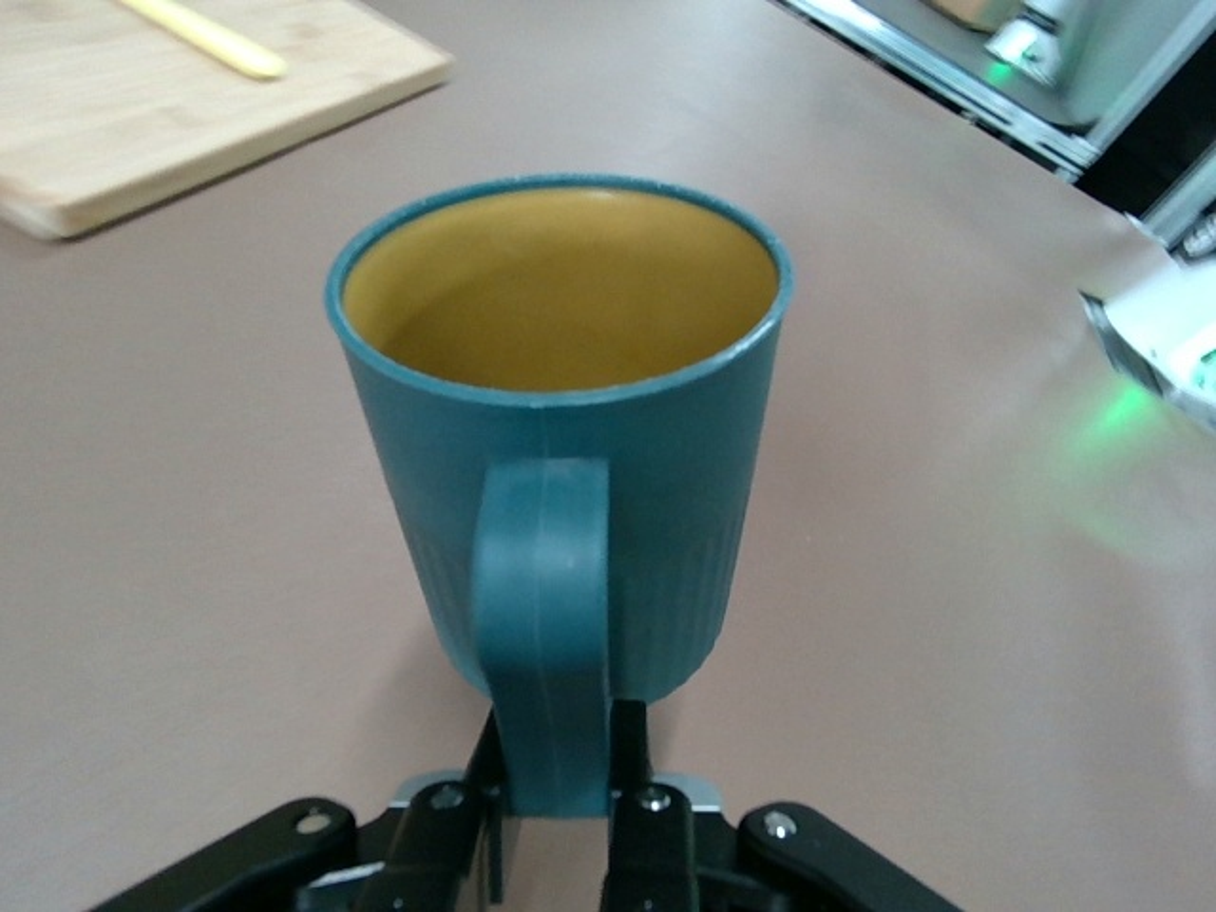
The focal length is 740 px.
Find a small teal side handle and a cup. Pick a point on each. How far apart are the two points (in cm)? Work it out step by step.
Small teal side handle: pixel (542, 521), depth ≈ 10.1 cm
Cup: pixel (559, 337), depth ≈ 17.1 cm
Difference across the image ≈ 3.7 cm
Depth difference = 17.1 - 10.1 = 7.0 cm
Total distance = √(difference across the image² + depth difference²) = √(3.7² + 7.0²) = 7.9 cm
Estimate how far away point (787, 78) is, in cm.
99.3
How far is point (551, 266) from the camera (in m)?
0.16
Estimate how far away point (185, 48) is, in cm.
40.0
